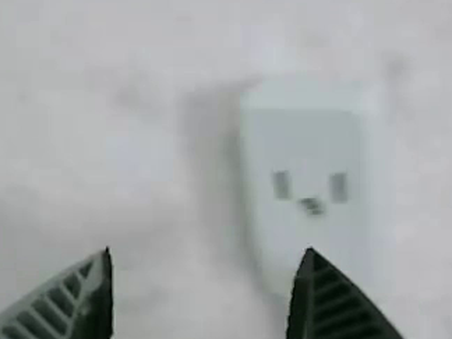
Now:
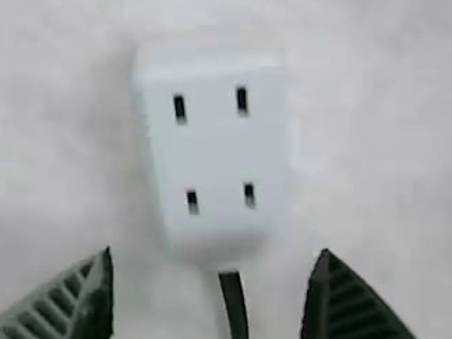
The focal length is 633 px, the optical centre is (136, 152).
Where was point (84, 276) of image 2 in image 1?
on the gripper
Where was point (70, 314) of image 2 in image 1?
on the gripper
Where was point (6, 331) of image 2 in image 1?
on the gripper
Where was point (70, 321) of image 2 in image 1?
on the gripper
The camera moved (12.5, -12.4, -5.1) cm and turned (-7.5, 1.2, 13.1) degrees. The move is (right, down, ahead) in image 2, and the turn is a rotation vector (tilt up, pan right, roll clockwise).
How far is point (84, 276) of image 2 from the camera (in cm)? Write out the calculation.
Same point in image 1: it moves with the camera, so can't triangulate
Depth by eye ≈ 12.2 cm
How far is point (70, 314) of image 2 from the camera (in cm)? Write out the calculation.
Same point in image 1: it moves with the camera, so can't triangulate
Depth by eye ≈ 11.2 cm
